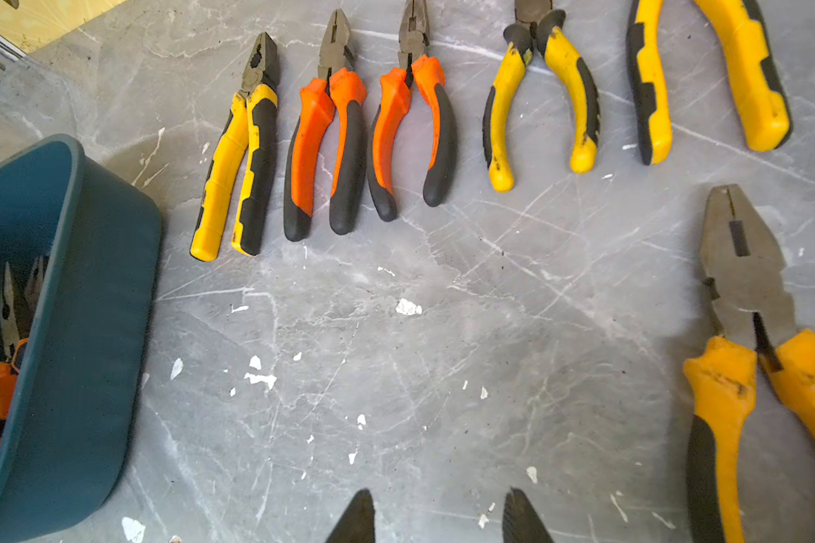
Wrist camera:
**Distance and direction, both horizontal and vertical, from the gripper's aim to the dark teal plastic storage box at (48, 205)?
(A) 30.6 centimetres right / 1.8 centimetres up
(B) 30.6 centimetres left / 1.8 centimetres up**
B

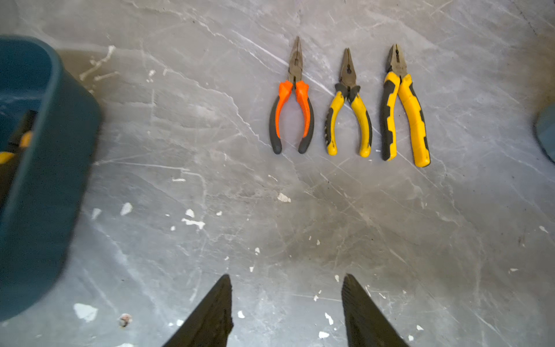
**Distance and direction, both horizontal and vertical, from the gripper's aim to the pliers at (293, 81)?
(A) 1.2 centimetres right / 7.5 centimetres up
(B) 1.2 centimetres right / 7.5 centimetres down**
A

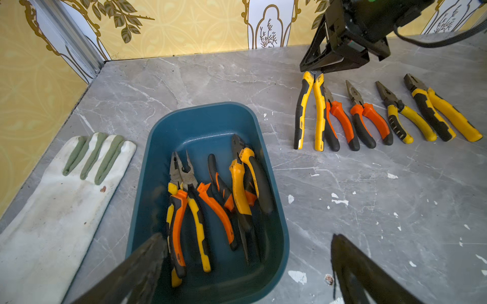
**Distance and direction, both horizontal and vertical, from the gripper's aim to the yellow-handled pliers at (394, 105)?
(A) 29.3 centimetres right / 0.6 centimetres up
(B) 29.3 centimetres left / 0.6 centimetres up**
A

